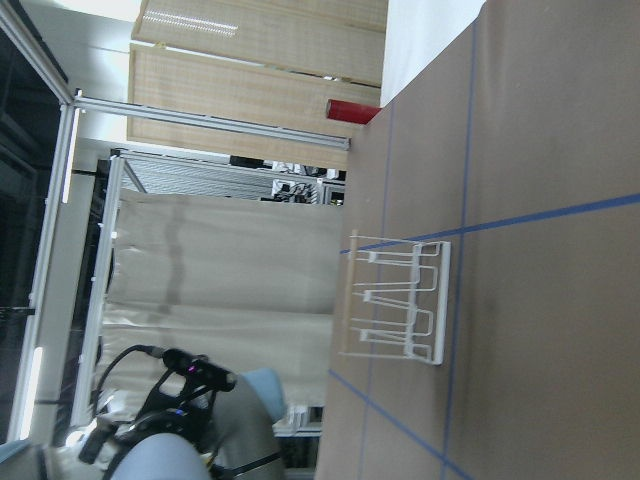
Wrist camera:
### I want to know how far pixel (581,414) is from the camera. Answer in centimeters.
It's about 53.9 cm away.

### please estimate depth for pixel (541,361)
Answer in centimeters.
The camera is 61.1 cm from pixel (541,361).

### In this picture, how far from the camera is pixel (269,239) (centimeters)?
211.2 cm, roughly.

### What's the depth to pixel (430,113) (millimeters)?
Approximately 1018 mm.

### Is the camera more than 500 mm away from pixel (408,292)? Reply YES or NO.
YES

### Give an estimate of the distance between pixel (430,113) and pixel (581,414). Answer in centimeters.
roughly 68.3 cm

